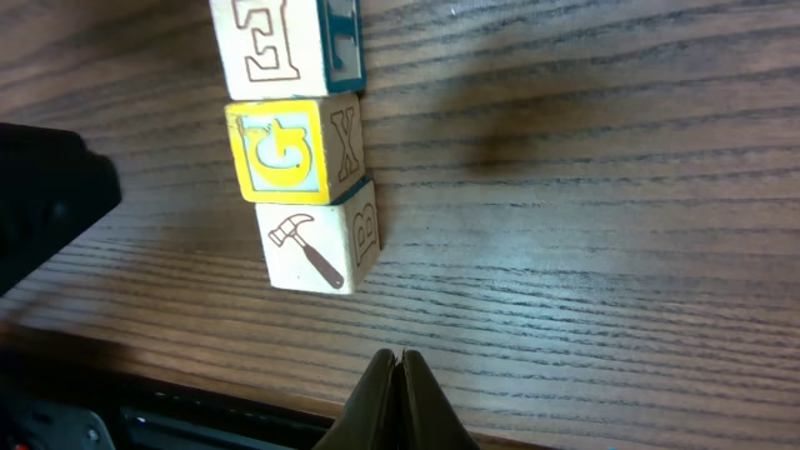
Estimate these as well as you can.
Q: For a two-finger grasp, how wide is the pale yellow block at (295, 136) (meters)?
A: about 0.040 meters
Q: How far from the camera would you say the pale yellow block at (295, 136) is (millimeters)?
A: about 112 millimeters
